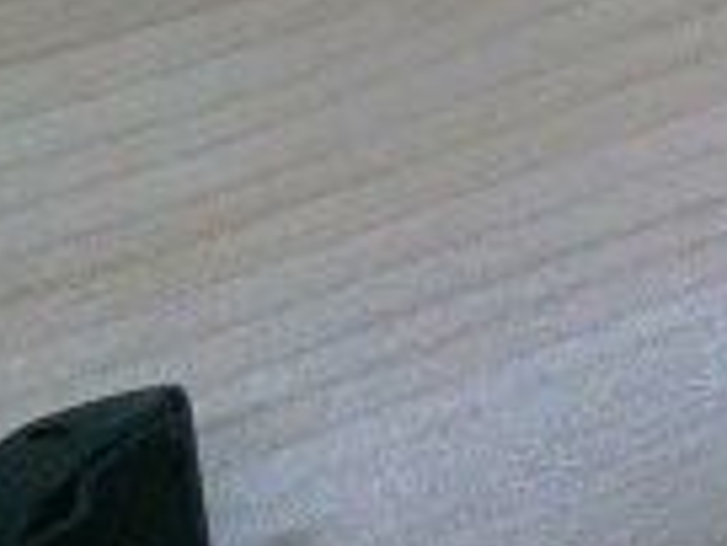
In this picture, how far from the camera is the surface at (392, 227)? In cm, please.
11.9 centimeters.
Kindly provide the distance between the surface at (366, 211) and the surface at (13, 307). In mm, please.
35 millimeters.
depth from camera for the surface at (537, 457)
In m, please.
0.103 meters.
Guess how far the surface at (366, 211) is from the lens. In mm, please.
121 millimeters.
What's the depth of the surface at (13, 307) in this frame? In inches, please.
4.8 inches.
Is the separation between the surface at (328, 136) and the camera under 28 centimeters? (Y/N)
Y.
